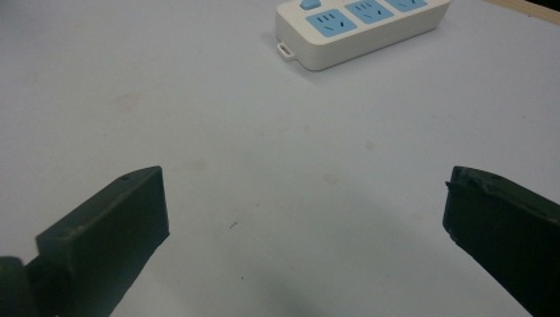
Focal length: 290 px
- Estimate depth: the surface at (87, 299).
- 0.060 m
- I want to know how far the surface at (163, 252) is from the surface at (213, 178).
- 0.054 m
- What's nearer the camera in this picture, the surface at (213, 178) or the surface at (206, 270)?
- The surface at (206, 270)
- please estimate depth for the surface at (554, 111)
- 0.235 m
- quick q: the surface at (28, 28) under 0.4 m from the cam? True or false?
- True
